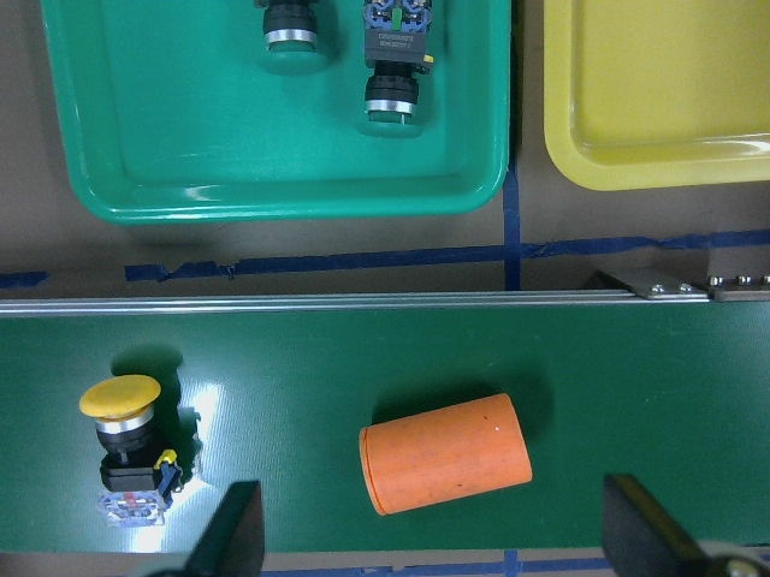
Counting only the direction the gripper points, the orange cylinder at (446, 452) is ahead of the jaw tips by 5 inches.
